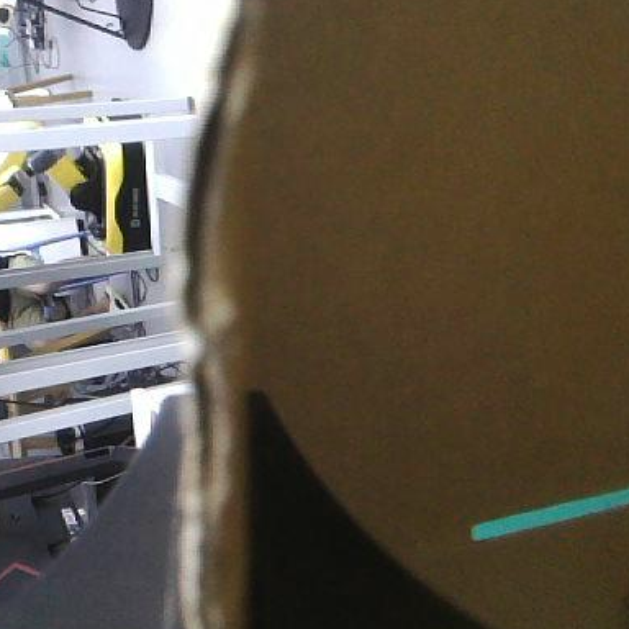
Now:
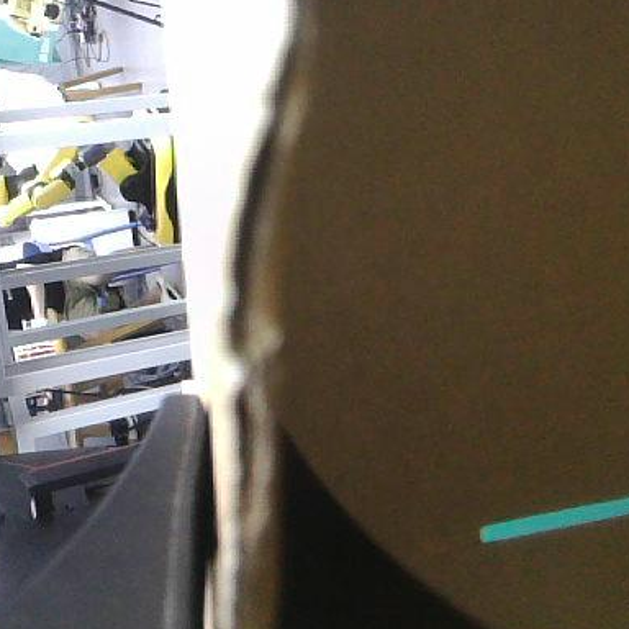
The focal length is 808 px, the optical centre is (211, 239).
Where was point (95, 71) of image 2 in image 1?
[45, 77]
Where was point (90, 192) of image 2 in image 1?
[38, 200]
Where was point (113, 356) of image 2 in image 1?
[60, 365]
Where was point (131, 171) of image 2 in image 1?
[81, 179]
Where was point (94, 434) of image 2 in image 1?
[37, 445]
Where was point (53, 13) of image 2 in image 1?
[3, 17]
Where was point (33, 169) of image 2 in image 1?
out of view
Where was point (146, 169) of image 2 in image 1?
[96, 177]
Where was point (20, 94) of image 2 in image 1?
out of view
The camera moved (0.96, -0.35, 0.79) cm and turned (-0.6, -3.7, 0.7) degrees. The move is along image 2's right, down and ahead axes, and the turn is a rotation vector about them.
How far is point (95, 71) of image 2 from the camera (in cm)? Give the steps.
In image 1: (45, 77)
Lens distortion: small
Corrected for the turn = (45, 77) rotated by (0.6, 3.7, -0.7) degrees = (96, 72)
Disparity in x = 96 − 95 = 1 px, too small to triangulate
Depth by eye ≈ 500.3 cm
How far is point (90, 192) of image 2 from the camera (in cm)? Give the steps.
In image 1: (38, 200)
Lens distortion: small
Corrected for the turn = (38, 200) rotated by (0.6, 3.7, -0.7) degrees = (91, 194)
Disparity in y = 194 − 192 = 2 px, too small to triangulate
Depth by eye ≈ 384.9 cm
